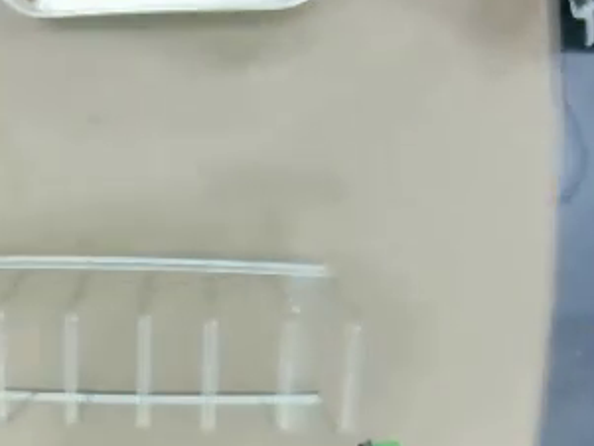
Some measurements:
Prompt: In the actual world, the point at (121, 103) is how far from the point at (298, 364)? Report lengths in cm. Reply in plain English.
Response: The real-world distance between the point at (121, 103) and the point at (298, 364) is approximately 20 cm.

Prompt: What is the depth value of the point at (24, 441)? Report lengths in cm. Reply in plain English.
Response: The distance between the camera and the point at (24, 441) comes out to 44 cm.

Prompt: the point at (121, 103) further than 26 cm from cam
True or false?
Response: true

